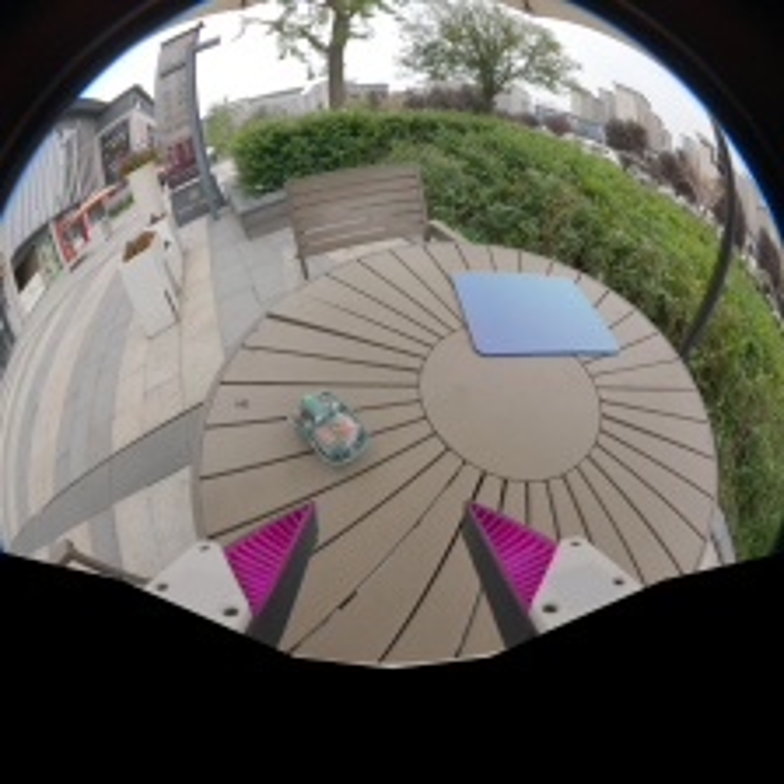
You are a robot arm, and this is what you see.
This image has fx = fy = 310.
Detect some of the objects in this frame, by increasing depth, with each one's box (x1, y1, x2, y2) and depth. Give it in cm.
green transparent plastic container: [287, 392, 368, 466], 30.4 cm
blue rectangular mat: [452, 270, 620, 354], 44.4 cm
brown wooden bench: [284, 161, 462, 280], 89.6 cm
white planter: [119, 234, 178, 336], 145.2 cm
white planter: [147, 217, 186, 290], 200.8 cm
gray sign pillar: [161, 38, 220, 224], 310.0 cm

